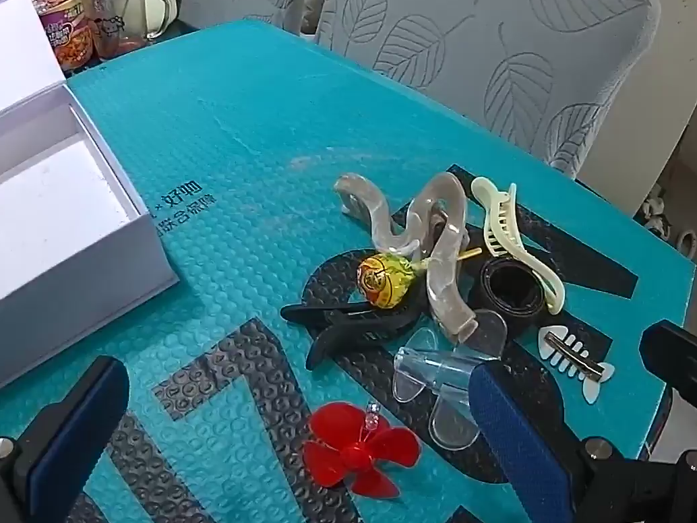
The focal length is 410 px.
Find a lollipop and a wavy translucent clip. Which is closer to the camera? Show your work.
Lollipop: at (387, 280), depth ≈ 19.2 cm
Wavy translucent clip: at (438, 236), depth ≈ 21.7 cm
Compare the depths: 19.2 < 21.7
Closer: lollipop
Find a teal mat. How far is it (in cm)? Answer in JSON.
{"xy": [243, 162], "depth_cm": 31.2}
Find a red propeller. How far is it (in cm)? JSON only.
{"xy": [358, 449], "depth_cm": 15.2}
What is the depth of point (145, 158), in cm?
32.2
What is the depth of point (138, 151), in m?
0.328
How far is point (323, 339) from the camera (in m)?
0.193
